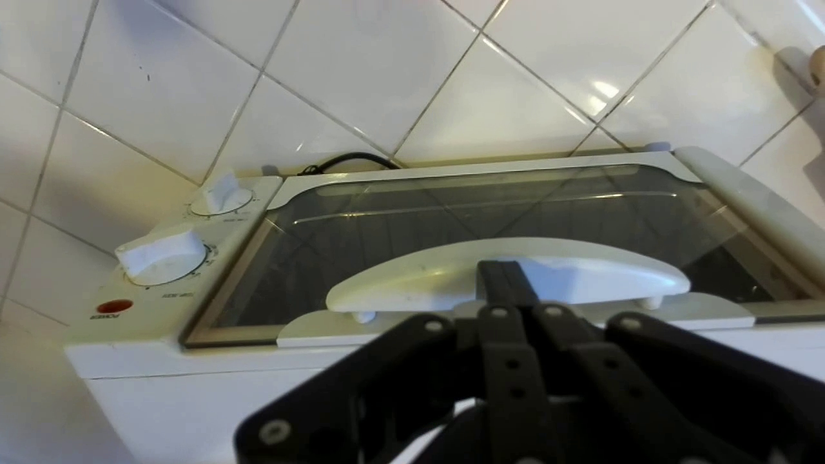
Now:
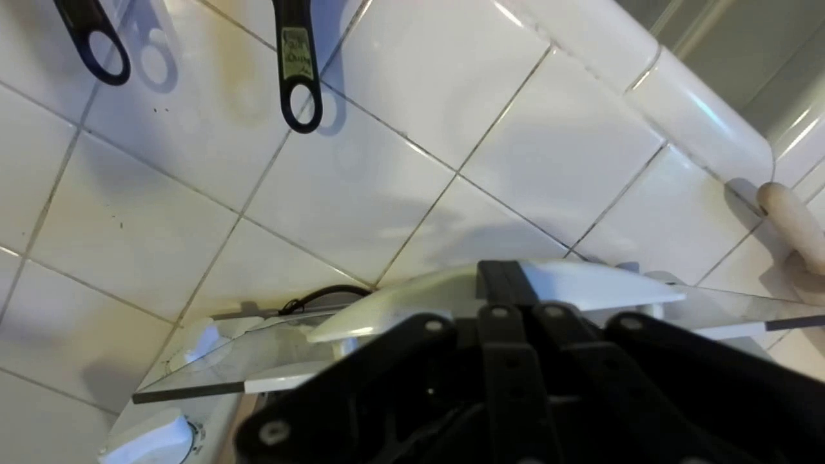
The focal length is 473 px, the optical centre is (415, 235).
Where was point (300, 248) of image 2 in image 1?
[319, 110]
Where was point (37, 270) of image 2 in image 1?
[73, 122]
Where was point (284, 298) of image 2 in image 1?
[303, 163]
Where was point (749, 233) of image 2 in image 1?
[797, 114]
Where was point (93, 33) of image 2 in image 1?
out of view
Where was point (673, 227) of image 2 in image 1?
[711, 103]
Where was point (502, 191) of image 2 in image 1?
[527, 53]
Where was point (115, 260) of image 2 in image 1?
[143, 114]
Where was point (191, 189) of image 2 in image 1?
[213, 40]
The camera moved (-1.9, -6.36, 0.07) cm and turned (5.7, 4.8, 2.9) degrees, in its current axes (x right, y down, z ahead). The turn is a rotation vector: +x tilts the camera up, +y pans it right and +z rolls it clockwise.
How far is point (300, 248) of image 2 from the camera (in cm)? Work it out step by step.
Match in image 1: (319, 110)
Lens distortion: small
Corrected for the turn = (319, 110) rotated by (-5.7, -4.8, -2.9) degrees = (274, 163)
Parallax in y = 163 − 248 = -85 px
Pixels from centre = 163 − 235 = -72 px
Depth = (focal length × move down − pixels from centre × move ahead) ÷ parallax = (473 × (-6.36) − (-72) × 0.07) ÷ (-85) = (-3008.28 − (-5.04)) ÷ (-85) = -3003.24 ÷ (-85) = 35.3 cm
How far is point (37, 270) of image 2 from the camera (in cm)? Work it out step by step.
Match in image 1: (73, 122)
Lens distortion: small
Corrected for the turn = (73, 122) rotated by (-5.7, -4.8, -2.9) degrees = (11, 184)
Parallax in y = 184 − 270 = -86 px
Pixels from centre = 184 − 235 = -51 px
Depth = (focal length × move down − pixels from centre × move ahead) ÷ parallax = (473 × (-6.36) − (-51) × 0.07) ÷ (-86) = (-3008.28 − (-3.57)) ÷ (-86) = -3004.71 ÷ (-86) = 34.9 cm
